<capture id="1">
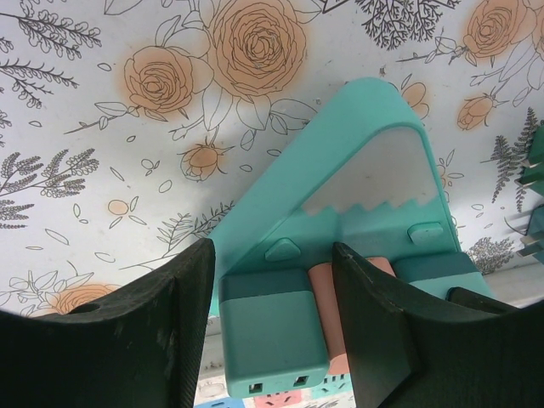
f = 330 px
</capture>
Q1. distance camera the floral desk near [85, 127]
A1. about 13.8 cm

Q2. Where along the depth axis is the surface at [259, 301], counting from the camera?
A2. about 13.4 cm

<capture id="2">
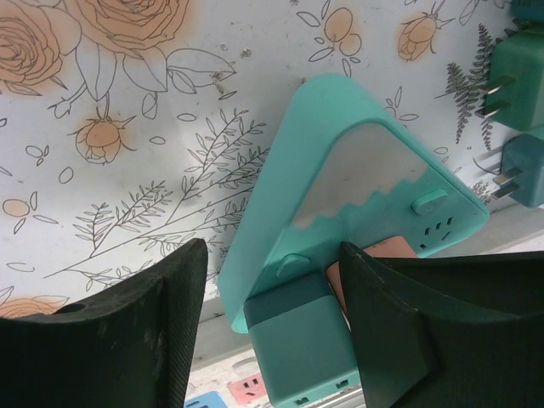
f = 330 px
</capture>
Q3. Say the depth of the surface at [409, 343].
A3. about 6.9 cm

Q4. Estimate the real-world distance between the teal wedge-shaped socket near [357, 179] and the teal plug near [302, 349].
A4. about 7.3 cm

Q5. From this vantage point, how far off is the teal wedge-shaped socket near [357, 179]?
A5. about 12.1 cm

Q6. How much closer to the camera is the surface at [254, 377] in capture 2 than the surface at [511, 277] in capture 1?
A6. 3.2 cm

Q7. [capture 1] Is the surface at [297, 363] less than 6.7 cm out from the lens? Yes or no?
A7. no

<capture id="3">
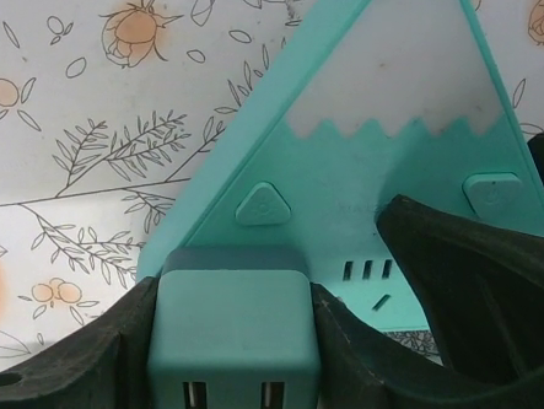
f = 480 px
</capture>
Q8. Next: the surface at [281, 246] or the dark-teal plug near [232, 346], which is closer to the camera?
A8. the dark-teal plug near [232, 346]

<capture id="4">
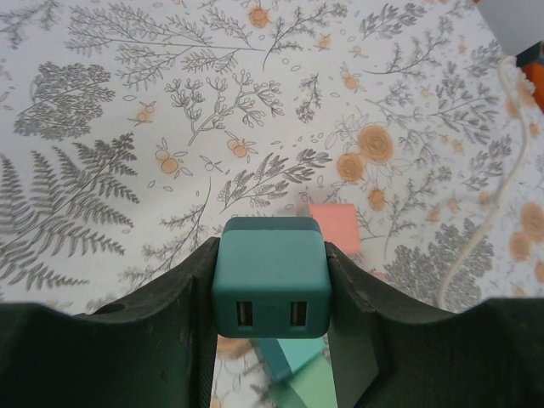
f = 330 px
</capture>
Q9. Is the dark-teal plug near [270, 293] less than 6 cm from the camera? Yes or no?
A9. no

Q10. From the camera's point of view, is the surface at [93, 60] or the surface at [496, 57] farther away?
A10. the surface at [496, 57]

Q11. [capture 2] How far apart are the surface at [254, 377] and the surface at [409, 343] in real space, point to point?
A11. about 17.3 cm

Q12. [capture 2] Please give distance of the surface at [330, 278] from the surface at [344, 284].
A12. about 2.2 cm

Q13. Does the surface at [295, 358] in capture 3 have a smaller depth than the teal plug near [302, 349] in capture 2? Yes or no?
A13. yes

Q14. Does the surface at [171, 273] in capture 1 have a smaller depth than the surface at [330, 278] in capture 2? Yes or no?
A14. yes

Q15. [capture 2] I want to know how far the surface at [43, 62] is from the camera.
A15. about 11.2 cm

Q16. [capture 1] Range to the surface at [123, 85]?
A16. about 13.2 cm

